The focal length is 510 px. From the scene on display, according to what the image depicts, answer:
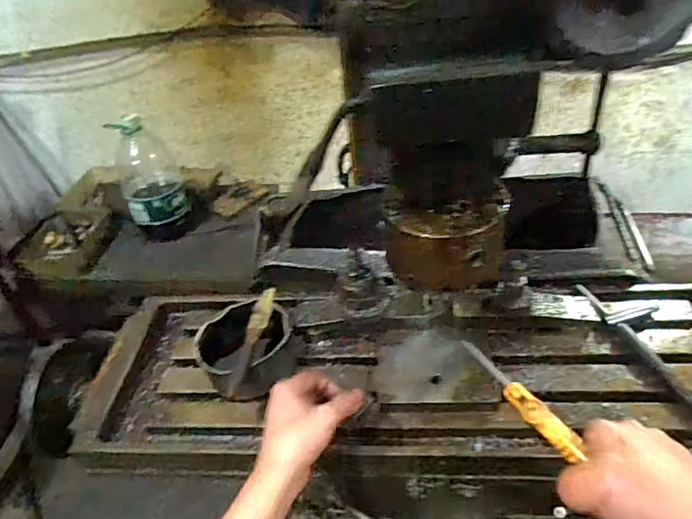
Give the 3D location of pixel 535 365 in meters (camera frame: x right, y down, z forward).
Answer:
(0.222, 0.125, 0.595)

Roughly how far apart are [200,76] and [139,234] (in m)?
0.552

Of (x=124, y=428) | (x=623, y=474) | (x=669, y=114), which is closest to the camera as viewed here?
(x=623, y=474)

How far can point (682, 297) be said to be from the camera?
0.664 meters

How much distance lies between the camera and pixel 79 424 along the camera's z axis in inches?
23.37

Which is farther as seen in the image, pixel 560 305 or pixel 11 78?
pixel 11 78

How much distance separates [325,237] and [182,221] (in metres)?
0.801

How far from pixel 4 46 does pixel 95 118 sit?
0.348m

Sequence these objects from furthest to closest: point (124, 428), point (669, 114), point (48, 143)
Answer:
point (48, 143), point (669, 114), point (124, 428)

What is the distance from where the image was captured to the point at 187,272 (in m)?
1.573

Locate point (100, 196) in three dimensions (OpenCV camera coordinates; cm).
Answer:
(-82.6, -21.2, 170.6)

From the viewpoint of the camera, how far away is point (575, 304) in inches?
23.48

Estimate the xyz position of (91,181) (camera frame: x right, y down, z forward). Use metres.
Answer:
(-0.889, -0.273, 1.774)

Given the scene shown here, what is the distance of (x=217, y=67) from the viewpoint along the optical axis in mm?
1647

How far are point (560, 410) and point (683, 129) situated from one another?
1.478 metres

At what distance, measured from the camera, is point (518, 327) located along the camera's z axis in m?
0.610

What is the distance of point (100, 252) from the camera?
5.079ft

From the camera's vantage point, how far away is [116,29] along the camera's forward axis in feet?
5.258

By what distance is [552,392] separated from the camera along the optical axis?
56.9 centimetres

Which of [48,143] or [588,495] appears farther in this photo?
[48,143]

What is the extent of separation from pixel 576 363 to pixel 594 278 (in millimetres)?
128

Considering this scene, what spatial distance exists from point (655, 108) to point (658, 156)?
0.185 meters

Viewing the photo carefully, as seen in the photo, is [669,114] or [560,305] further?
[669,114]
